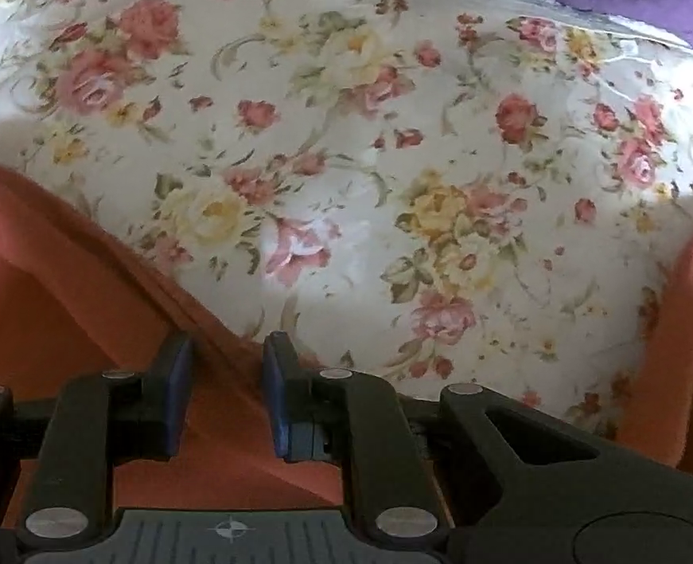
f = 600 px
the floral sheet at pixel <314, 125> distance to camera ... 22 cm
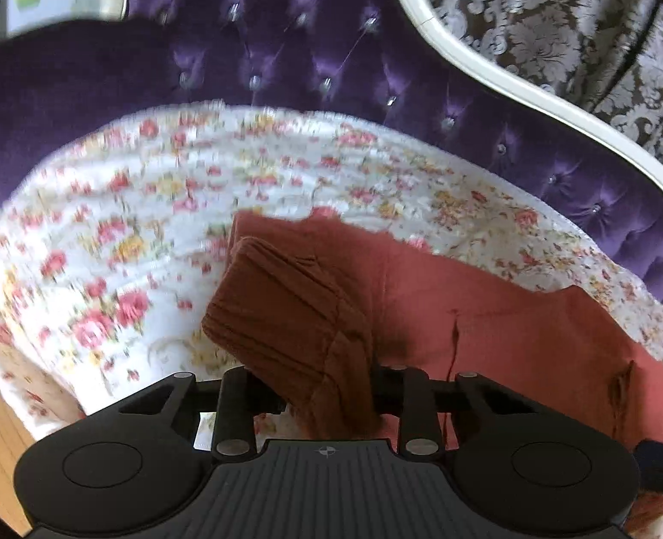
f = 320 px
the purple tufted headboard at pixel <329, 57> distance to camera ... 40 cm
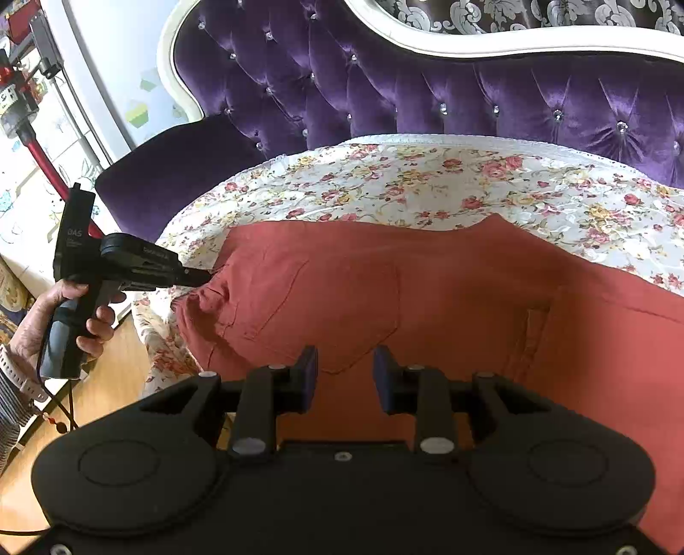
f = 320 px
the floral quilt at pixel <428, 179> distance to camera ... 38 cm
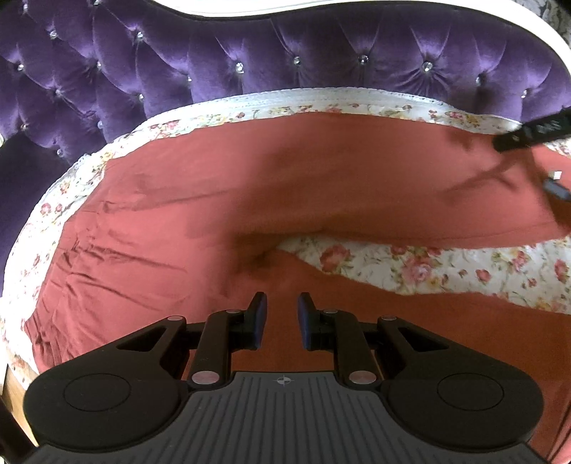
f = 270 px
point <277, 85> distance to camera ... 37 cm
